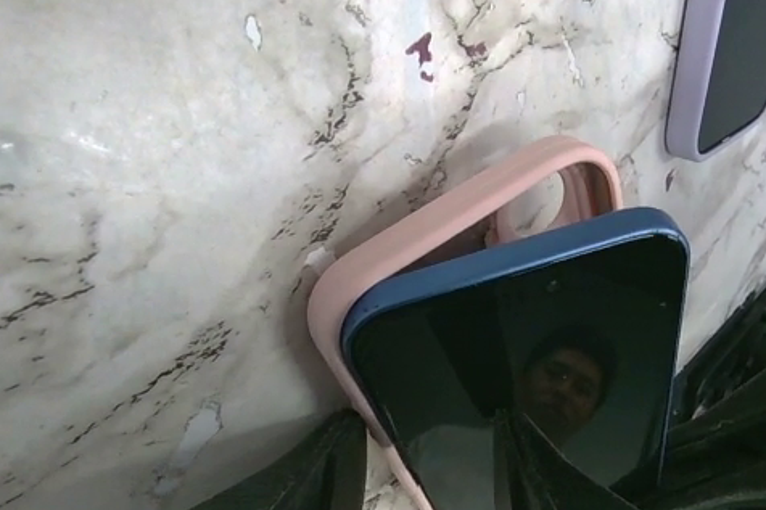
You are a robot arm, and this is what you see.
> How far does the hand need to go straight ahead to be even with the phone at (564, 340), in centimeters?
Around 0.8 cm forward.
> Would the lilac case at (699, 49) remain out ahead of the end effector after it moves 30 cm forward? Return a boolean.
False
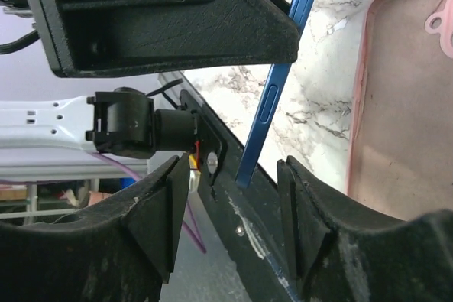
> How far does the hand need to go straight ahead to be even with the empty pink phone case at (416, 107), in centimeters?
Around 3.8 cm forward.
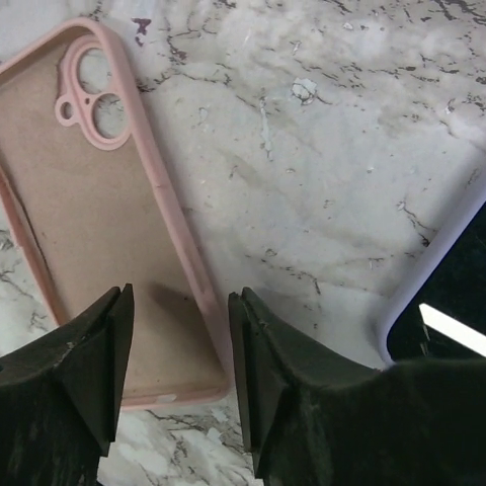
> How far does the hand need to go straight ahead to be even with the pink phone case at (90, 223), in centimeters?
Around 3.5 cm forward.
